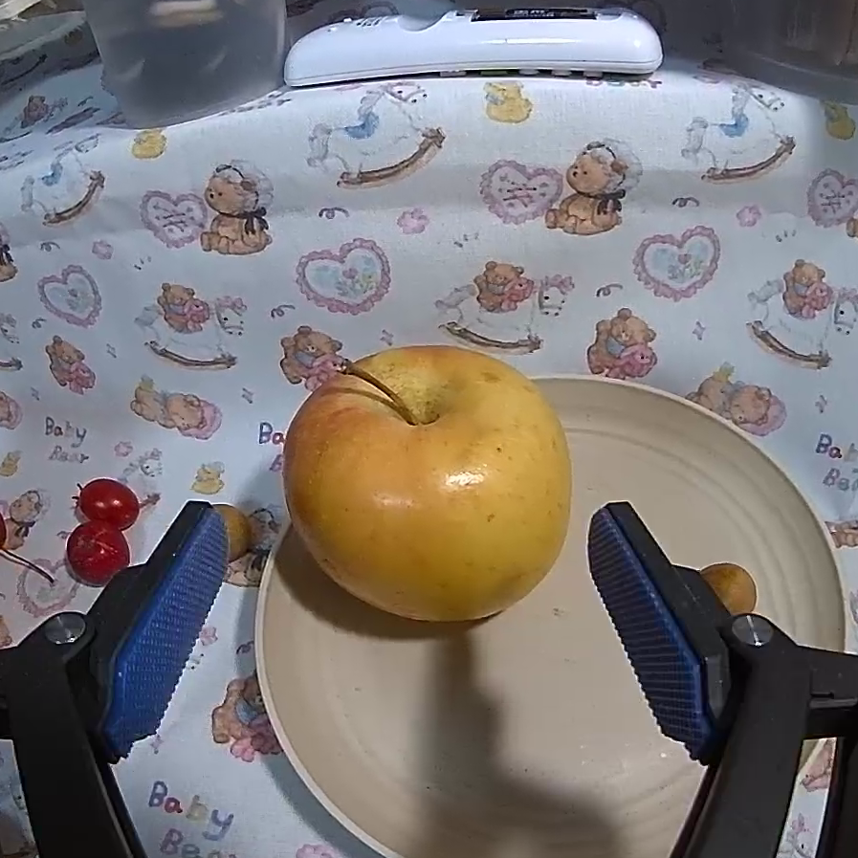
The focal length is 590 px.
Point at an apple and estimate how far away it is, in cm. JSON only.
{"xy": [428, 461], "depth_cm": 15.1}
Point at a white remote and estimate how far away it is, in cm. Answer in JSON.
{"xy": [529, 38], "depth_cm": 17.7}
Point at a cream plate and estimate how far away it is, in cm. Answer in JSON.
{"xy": [502, 759], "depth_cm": 14.4}
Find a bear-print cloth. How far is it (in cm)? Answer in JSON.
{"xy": [77, 297], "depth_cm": 23.8}
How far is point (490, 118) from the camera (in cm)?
18.4
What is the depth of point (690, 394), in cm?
23.7
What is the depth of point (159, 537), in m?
0.228
